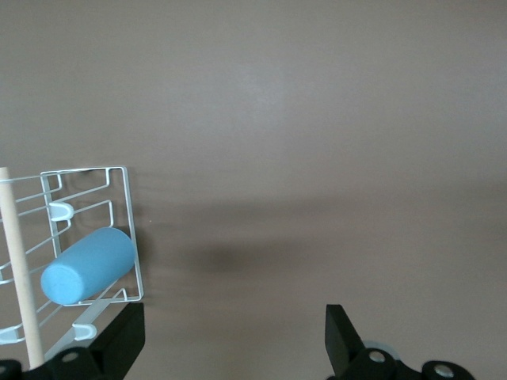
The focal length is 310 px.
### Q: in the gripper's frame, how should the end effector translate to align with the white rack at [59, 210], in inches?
Left: 8.4 inches and up: 1.1 inches

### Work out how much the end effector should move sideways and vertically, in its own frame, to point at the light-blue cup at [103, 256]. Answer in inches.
Left: 7.4 inches and down: 1.6 inches

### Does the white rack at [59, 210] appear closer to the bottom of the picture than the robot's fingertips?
No

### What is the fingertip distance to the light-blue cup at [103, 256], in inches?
Roughly 11.7 inches

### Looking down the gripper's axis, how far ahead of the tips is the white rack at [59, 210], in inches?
Roughly 7.3 inches

